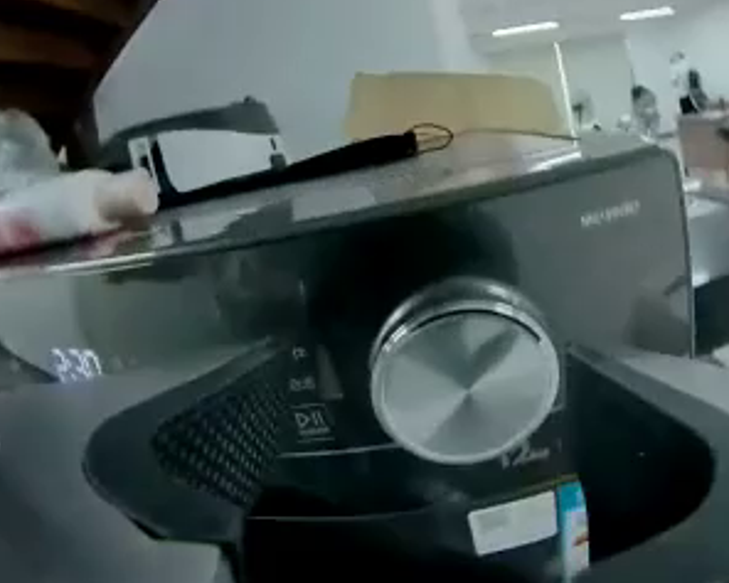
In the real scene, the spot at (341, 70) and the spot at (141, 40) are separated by 0.960 m, point to point.
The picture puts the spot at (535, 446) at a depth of 0.151 m.
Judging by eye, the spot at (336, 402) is 0.152 m from the camera.
